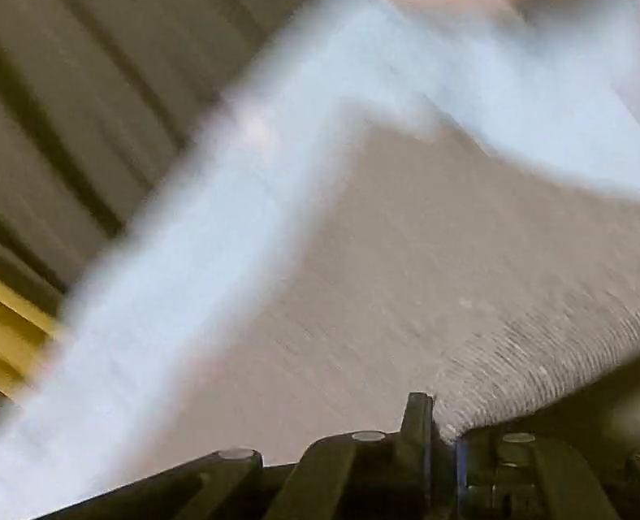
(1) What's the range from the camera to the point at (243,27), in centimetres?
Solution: 125
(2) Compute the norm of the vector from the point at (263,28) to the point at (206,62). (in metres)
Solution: 0.14
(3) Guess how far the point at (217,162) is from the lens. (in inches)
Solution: 22
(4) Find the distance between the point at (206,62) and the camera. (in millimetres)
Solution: 1249
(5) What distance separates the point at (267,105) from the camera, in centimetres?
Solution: 55
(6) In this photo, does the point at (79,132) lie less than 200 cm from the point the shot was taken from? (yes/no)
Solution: yes
